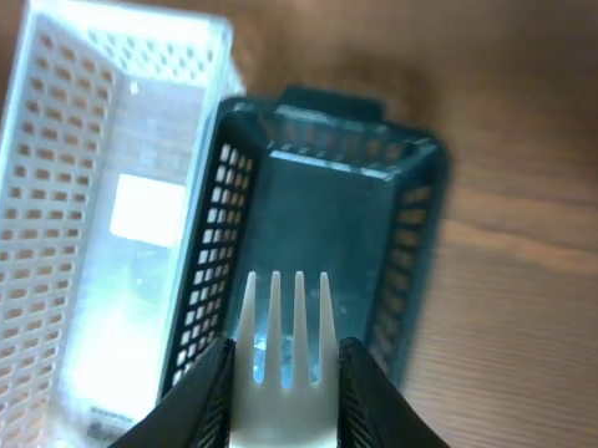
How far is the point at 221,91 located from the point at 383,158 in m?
0.11

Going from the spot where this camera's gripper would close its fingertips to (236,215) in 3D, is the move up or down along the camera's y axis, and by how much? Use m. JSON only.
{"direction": "up", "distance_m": 0.040}

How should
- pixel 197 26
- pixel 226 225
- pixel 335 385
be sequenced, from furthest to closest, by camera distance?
pixel 226 225 → pixel 197 26 → pixel 335 385

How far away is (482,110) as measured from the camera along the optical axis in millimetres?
282

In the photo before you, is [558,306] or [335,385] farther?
[558,306]

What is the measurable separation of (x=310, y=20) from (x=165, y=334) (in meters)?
0.24

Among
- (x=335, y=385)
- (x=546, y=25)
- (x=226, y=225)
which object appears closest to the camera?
(x=335, y=385)

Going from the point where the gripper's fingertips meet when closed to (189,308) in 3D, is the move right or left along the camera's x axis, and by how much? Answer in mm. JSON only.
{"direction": "left", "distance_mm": 58}

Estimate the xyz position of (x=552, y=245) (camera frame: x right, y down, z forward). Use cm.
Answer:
(17.1, 1.5, 27.8)

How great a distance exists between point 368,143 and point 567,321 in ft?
0.61

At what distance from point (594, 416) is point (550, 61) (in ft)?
0.79

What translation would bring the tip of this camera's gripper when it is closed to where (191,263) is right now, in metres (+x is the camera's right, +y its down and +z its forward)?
(-0.055, -0.013, 0.122)

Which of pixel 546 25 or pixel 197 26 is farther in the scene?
pixel 546 25

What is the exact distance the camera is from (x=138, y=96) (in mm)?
305

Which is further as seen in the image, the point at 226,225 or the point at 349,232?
the point at 349,232

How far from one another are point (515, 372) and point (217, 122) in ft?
0.84

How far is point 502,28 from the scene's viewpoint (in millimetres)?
280

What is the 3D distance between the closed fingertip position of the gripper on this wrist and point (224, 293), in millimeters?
198

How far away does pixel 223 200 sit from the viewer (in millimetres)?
245

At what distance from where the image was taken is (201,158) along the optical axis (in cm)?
21.4

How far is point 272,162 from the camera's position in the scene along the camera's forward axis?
0.29 m

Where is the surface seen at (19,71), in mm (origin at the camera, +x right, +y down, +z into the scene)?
(-159, -87, 221)

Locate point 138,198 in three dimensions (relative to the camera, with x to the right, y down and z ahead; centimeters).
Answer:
(-12.4, -2.0, 30.6)

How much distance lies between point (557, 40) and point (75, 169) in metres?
0.34

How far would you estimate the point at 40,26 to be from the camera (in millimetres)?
229

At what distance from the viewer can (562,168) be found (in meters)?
0.28

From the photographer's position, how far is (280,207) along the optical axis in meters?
0.29
